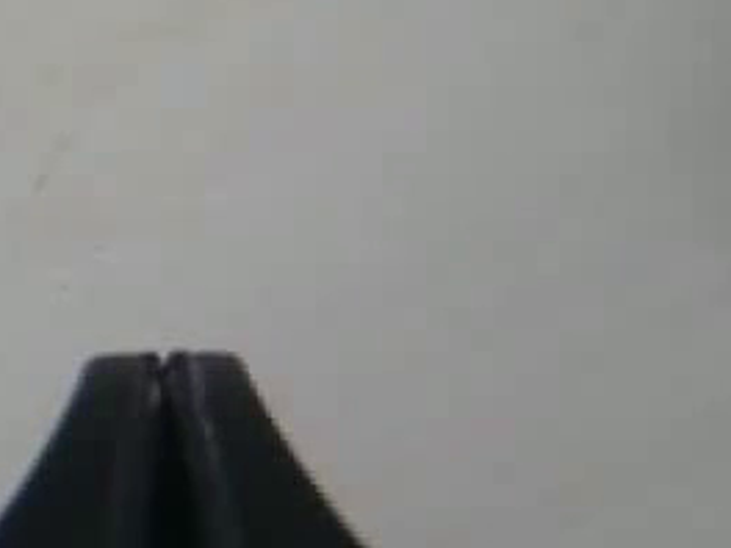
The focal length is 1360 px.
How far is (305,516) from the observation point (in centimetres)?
9.2

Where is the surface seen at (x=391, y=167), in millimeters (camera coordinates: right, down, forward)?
(6, -23, 298)

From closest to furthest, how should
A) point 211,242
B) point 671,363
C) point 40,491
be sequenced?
1. point 40,491
2. point 671,363
3. point 211,242

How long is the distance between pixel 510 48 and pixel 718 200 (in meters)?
0.06

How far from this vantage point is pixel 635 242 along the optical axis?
10.57 inches

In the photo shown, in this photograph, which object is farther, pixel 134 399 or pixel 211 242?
pixel 211 242

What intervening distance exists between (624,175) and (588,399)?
47 mm

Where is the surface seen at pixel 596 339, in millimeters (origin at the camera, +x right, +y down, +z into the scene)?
(41, 11, 262)

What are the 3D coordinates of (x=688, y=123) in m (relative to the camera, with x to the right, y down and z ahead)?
(0.062, -0.030, 0.276)

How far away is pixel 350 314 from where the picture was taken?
28.4cm

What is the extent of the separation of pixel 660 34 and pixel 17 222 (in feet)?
0.52

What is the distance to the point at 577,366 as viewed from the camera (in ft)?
0.85

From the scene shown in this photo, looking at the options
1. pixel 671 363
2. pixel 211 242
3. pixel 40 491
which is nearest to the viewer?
pixel 40 491

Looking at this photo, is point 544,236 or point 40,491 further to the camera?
point 544,236

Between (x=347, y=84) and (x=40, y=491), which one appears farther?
(x=347, y=84)

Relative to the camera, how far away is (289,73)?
0.32m

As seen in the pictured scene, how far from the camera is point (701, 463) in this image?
0.24 meters

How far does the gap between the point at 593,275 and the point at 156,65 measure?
13.1cm

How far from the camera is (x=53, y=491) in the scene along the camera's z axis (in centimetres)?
9.1

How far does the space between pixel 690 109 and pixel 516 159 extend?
0.04 metres

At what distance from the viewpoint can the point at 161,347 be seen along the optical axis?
298mm

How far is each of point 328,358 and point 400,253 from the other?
0.03 meters

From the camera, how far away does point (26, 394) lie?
30.7 cm
